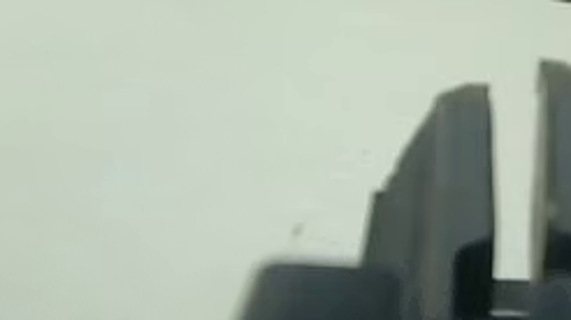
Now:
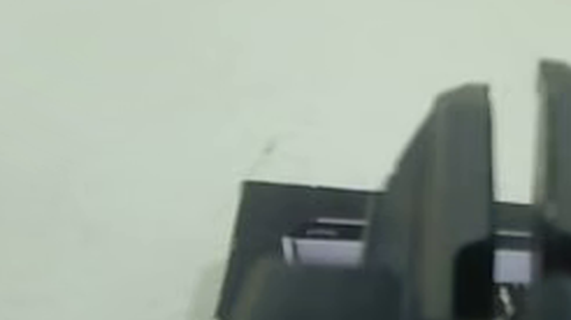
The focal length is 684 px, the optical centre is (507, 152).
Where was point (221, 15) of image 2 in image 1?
[226, 84]
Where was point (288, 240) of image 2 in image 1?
out of view
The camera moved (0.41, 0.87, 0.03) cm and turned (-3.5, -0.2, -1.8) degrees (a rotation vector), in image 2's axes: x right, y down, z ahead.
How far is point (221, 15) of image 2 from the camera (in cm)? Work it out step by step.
Match in image 1: (226, 84)
Lens distortion: small
With the camera's turn undone = (226, 84) rotated by (3.5, 0.2, 1.8) degrees = (229, 33)
Parallax in y = 33 - 15 = 18 px
Pixels from centre = 33 - 152 = -119 px
Depth = (focal length · move down - pixels from centre · move ahead) / parallax = (684 · 0.87 - (-119) · 0.03) / 18 = (595.08 - (-3.57)) / 18 = 598.65 / 18 = 33.3 cm
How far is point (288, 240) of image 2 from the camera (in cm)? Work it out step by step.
Match in image 1: out of view, so can't triangulate
Depth ≈ 16.5 cm
